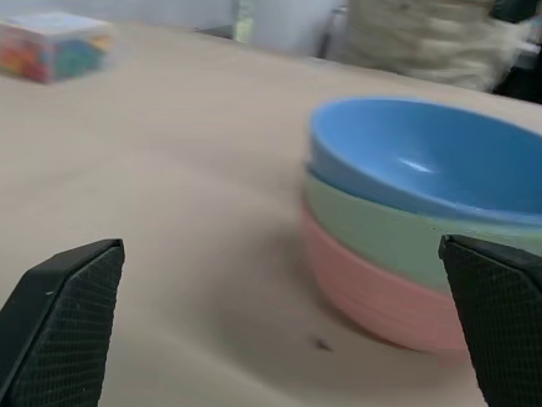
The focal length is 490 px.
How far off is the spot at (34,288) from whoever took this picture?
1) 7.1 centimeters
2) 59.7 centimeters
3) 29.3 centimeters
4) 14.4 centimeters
1)

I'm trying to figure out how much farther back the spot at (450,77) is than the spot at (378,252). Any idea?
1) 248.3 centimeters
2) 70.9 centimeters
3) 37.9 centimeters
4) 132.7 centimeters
2)

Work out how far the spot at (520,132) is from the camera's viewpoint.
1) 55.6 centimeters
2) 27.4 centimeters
2)

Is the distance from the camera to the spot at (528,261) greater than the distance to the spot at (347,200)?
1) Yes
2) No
2)

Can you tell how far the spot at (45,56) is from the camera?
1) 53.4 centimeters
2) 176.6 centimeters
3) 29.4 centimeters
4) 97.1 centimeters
1)

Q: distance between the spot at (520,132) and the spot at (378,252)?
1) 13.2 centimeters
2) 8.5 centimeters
1)

